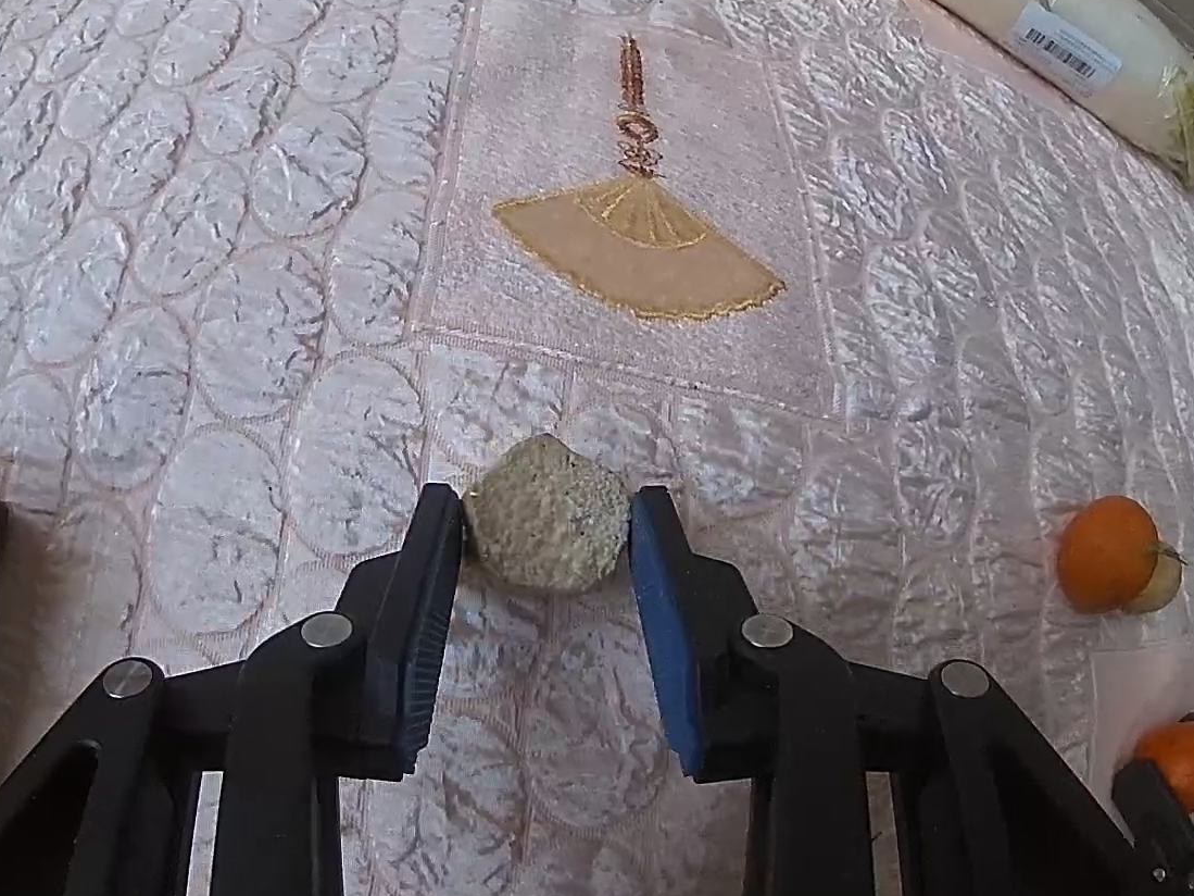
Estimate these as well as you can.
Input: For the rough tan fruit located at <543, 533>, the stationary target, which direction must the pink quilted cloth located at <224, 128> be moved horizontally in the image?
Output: right
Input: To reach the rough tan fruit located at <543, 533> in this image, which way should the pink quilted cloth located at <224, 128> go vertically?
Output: down
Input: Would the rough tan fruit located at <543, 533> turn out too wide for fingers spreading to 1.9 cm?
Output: yep
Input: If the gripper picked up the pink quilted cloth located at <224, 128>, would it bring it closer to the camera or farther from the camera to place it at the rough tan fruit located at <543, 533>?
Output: closer
